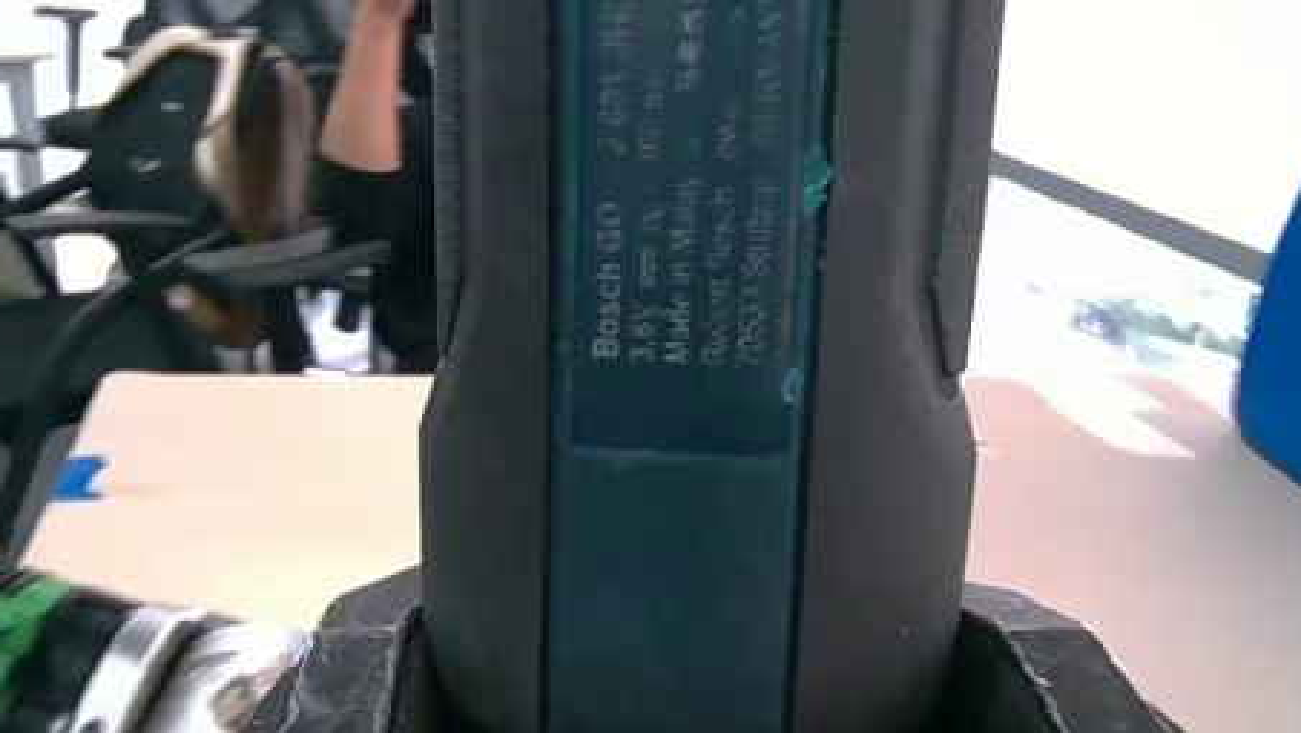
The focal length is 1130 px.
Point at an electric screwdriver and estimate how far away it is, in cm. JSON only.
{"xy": [722, 7], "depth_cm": 6.0}
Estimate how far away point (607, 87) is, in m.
0.06
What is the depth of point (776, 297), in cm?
6.3
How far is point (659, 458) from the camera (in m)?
0.07
